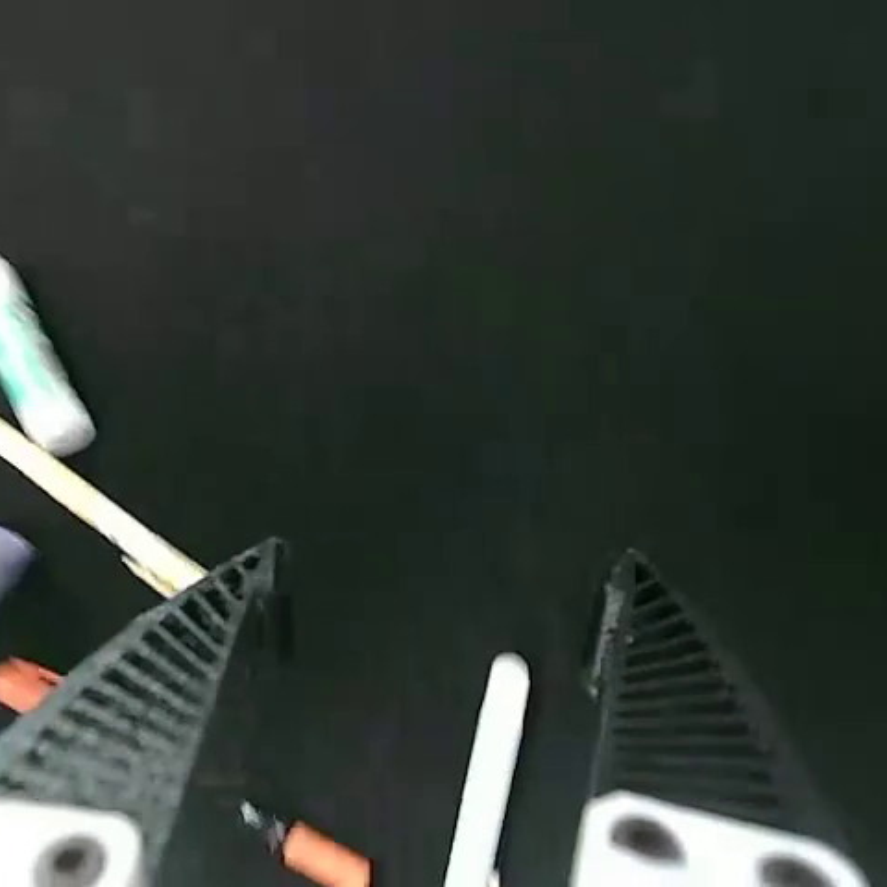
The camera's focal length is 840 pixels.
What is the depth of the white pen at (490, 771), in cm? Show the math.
Physical span ≈ 1.4 cm
Endpoints: (467, 767), (513, 775)
Span in the image = √((513 − 467)² + (775 − 767)²) = 47 px
Depth = focal length × physical span / span in the image = 840 × 1.4 / 47 = 25.0 cm
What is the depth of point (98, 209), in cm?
34.6
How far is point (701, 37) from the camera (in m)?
0.29
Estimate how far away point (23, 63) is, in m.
0.37
